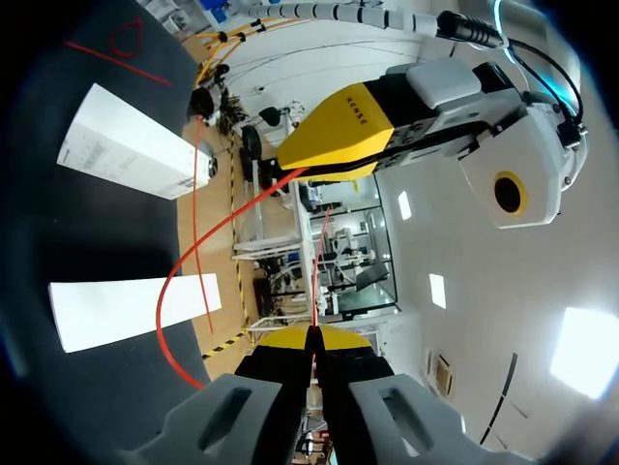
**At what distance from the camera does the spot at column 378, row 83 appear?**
Its depth is about 6.3cm.

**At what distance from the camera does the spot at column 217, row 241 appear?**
Its depth is about 167.7cm.

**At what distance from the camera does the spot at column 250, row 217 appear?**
Its depth is about 243.0cm.

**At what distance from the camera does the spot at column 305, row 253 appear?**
Its depth is about 171.4cm.

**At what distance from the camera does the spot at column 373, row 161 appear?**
Its depth is about 9.4cm.

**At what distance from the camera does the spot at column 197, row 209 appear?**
Its depth is about 147.4cm.

